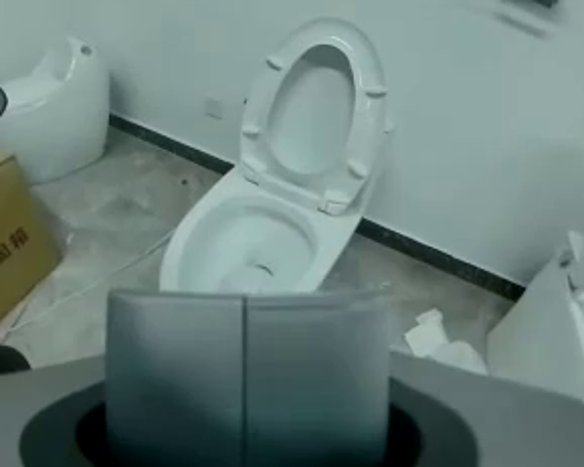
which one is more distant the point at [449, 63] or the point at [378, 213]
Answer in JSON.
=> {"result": "point at [378, 213]"}
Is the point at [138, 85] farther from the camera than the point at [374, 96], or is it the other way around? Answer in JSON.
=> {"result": "point at [138, 85]"}
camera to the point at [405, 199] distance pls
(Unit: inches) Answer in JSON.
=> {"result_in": 44.6}
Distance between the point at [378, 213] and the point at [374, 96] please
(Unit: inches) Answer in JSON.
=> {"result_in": 25.8}
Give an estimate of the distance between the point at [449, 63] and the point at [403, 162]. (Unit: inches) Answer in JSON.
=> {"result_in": 14.6}
